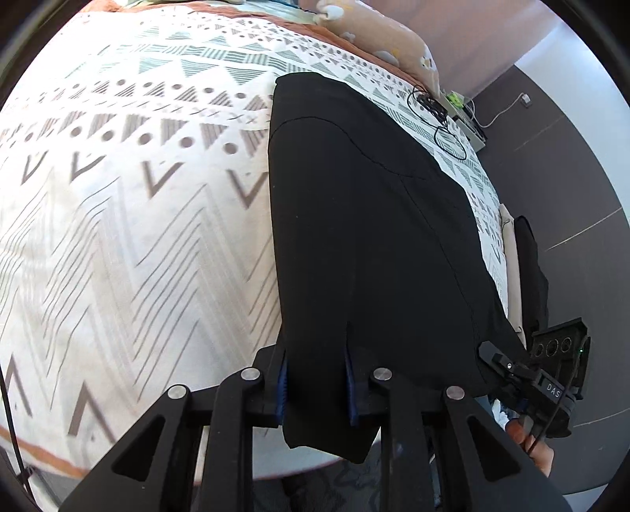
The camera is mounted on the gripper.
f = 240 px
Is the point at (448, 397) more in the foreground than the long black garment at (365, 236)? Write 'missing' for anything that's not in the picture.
Yes
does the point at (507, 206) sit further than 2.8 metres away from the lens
No
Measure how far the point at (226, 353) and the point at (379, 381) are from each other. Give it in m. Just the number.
0.114
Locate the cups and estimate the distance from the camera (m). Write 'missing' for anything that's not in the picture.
missing
